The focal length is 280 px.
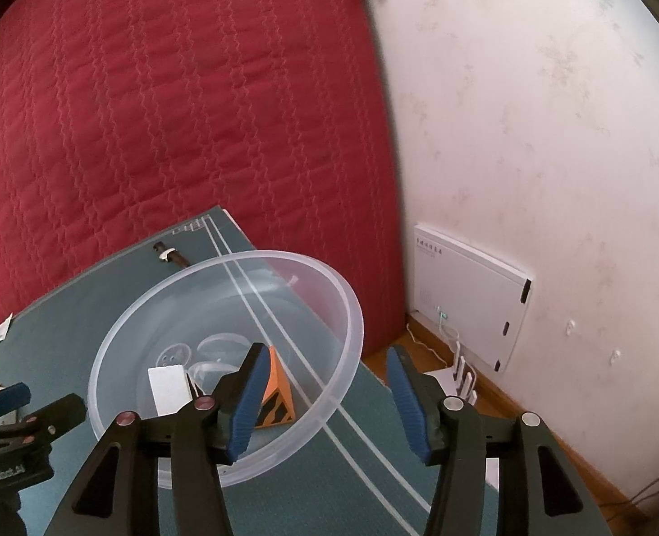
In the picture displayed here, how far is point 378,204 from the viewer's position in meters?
0.783

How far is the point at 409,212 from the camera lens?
32.68 inches

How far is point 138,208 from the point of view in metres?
0.485

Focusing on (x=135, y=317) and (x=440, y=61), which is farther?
(x=440, y=61)

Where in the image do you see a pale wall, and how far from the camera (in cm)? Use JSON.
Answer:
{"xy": [528, 150], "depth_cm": 41.8}

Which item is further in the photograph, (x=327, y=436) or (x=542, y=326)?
(x=542, y=326)

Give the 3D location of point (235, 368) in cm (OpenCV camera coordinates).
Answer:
(-7.0, 7.5, 19.1)

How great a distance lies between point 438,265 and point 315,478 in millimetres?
756

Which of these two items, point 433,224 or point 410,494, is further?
point 433,224

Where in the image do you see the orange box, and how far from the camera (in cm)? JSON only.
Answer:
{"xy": [276, 399], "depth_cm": 13.8}

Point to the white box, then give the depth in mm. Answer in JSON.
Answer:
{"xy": [168, 387], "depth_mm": 140}

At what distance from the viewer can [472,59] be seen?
1.358 ft

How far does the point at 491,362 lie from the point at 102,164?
1.116 m

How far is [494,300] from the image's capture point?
24.77 inches

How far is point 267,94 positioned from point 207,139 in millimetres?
165

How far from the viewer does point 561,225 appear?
41.0 centimetres

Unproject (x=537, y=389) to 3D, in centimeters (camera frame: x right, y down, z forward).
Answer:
(57.9, 33.0, 56.2)

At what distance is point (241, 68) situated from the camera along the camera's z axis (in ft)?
1.558

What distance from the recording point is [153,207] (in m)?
0.502

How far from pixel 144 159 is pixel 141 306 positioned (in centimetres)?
40.2

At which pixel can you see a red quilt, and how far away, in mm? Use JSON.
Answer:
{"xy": [168, 128], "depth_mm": 457}
